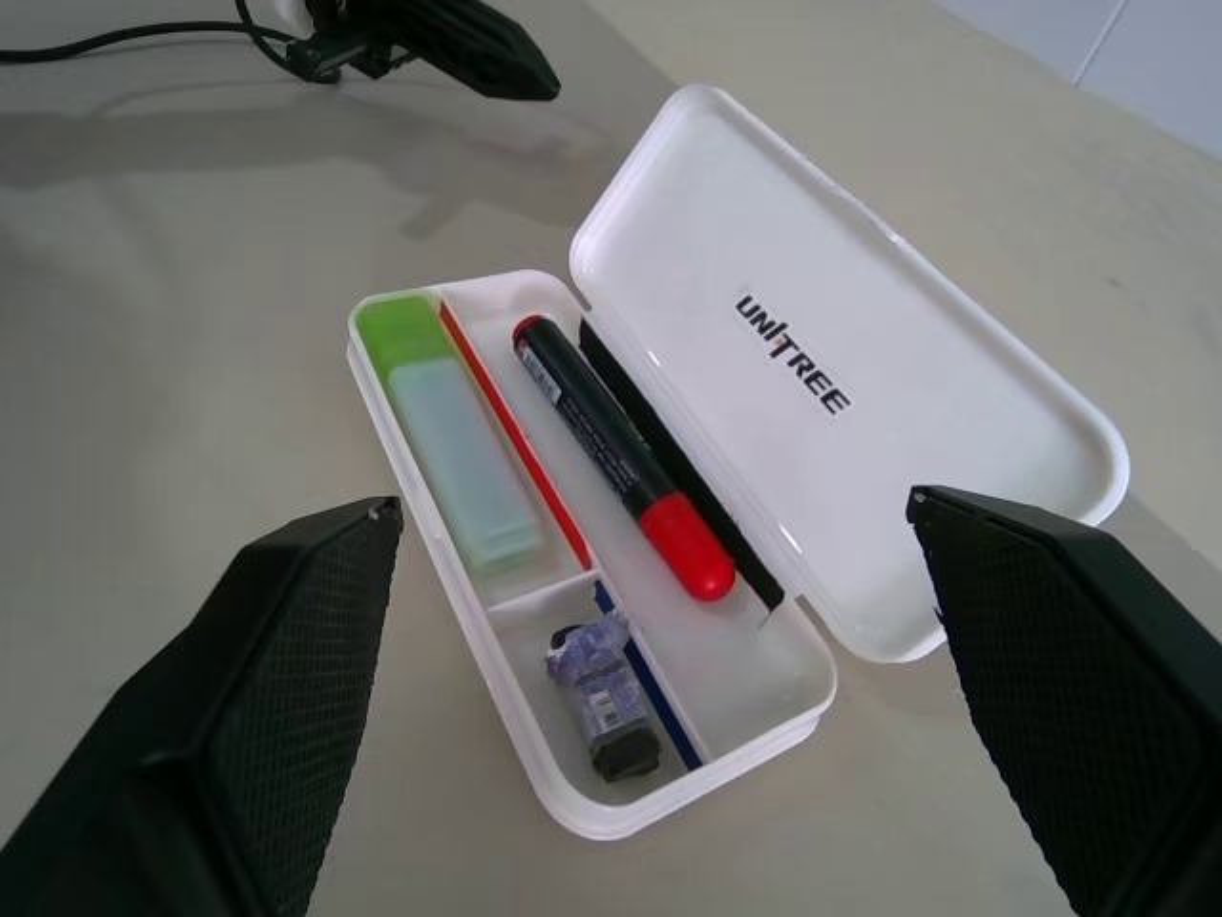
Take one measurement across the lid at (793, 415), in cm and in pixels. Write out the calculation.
Actual size ≈ 9.1 cm
Opposite edges: (721, 498), (926, 264)
Size in pixels = √((926 - 721)² + (498 - 264)²) = 311 px
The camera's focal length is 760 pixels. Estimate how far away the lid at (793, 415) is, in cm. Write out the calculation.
Depth = focal length · actual size / size in pixels = 760 · 9.1 / 311 = 22.2 cm
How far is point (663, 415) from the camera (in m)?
0.26
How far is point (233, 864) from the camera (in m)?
0.06
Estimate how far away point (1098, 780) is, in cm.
6.4
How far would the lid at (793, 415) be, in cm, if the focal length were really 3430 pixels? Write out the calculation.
Depth = focal length · actual size / size in pixels = 3430 · 9.1 / 311 = 100.4 cm
